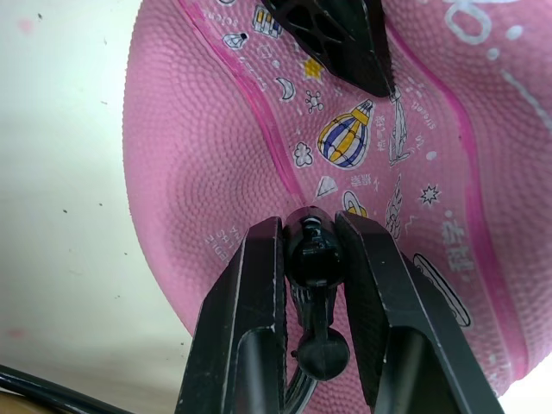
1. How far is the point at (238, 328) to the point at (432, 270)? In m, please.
It comes to 0.059 meters.
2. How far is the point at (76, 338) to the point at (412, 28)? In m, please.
It comes to 0.200 meters.
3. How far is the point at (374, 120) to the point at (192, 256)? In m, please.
It comes to 0.081 meters.
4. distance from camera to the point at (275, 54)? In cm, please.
11.4 centimeters or so.
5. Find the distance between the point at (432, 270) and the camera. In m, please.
Looks like 0.092 meters.
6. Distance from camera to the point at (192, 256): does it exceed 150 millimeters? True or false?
false
